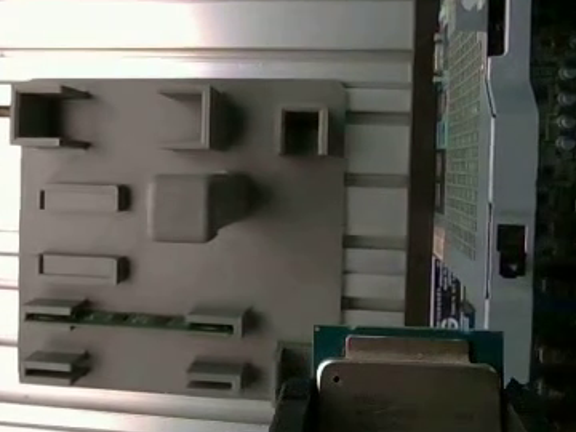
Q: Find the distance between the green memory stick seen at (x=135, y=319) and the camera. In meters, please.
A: 0.414m.
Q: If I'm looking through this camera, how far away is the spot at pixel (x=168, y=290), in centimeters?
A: 42.1cm.
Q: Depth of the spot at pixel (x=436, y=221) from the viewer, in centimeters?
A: 37.6cm.
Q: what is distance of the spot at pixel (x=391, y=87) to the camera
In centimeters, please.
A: 40.2cm.
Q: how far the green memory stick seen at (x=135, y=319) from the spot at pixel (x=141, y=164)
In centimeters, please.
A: 10.1cm.
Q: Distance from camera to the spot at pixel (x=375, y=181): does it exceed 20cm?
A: Yes.
